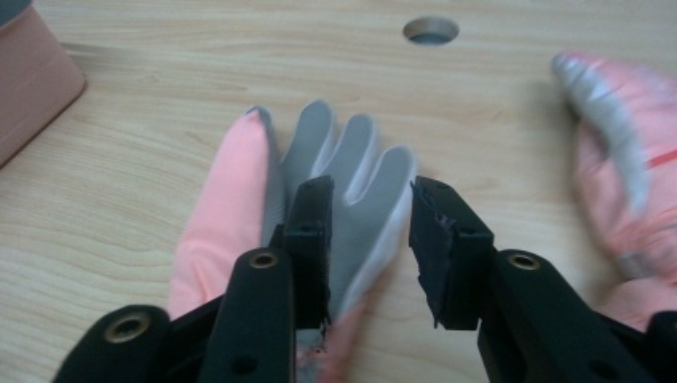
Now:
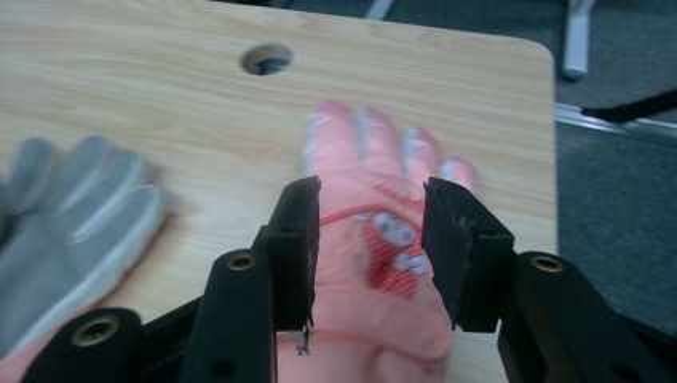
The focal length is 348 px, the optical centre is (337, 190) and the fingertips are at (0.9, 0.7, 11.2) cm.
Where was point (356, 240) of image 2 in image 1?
out of view
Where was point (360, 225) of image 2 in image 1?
out of view
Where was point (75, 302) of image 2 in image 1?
[376, 264]
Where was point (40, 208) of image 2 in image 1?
[295, 173]
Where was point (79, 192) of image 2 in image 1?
[319, 157]
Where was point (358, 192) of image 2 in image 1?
out of view
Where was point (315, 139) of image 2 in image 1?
[599, 82]
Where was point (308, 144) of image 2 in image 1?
[593, 88]
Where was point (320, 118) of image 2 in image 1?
[588, 63]
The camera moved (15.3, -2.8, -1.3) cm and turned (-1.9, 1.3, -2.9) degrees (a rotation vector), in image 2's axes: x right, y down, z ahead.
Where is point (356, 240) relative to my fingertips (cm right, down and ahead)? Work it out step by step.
Same point in image 1: out of view, so can't triangulate
Depth by eye: about 16.5 cm
Right of the camera = (x - centre x) * depth / focal length = (356 - 337) * 16.5 / 348 = 0.9 cm
Down from the camera = (y - centre y) * depth / focal length = (240 - 190) * 16.5 / 348 = 2.4 cm
From the fingertips = (right, down, depth) - fingertips = (0.9, 2.4, 16.5) - (0.9, 0.7, 11.2) = (0.0, 1.7, 5.3) cm
Between the fingers? no
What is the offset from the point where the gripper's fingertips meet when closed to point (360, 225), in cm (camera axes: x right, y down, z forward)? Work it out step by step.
Same point in image 1: out of view, so can't triangulate
Depth by eye: about 16.8 cm
Right of the camera = (x - centre x) * depth / focal length = (360 - 337) * 16.8 / 348 = 1.1 cm
Down from the camera = (y - centre y) * depth / focal length = (225 - 190) * 16.8 / 348 = 1.7 cm
From the fingertips = (right, down, depth) - fingertips = (1.1, 1.7, 16.8) - (0.9, 0.7, 11.2) = (0.2, 1.0, 5.6) cm
Between the fingers? no
